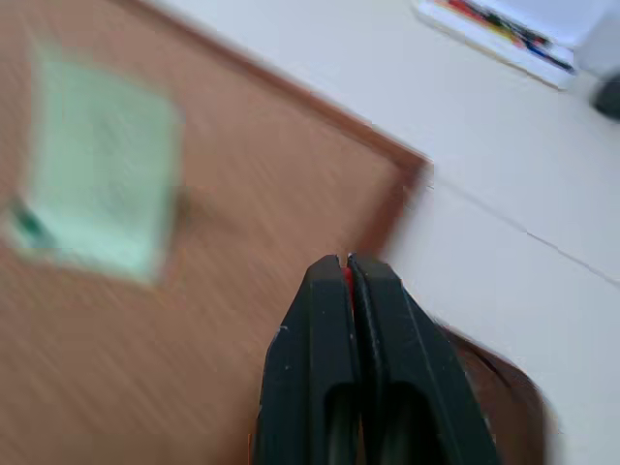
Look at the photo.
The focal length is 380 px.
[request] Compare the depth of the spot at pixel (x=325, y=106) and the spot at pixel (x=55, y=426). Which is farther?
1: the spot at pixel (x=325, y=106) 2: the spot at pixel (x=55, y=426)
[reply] 1
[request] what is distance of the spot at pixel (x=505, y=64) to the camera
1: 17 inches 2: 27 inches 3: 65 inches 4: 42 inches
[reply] 1
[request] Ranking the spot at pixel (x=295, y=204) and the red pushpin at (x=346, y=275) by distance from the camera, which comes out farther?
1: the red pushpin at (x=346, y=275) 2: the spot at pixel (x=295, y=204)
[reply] 2
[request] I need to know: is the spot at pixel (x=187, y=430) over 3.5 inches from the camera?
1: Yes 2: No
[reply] 1
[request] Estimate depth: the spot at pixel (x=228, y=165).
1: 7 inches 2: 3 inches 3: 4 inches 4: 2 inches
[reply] 1
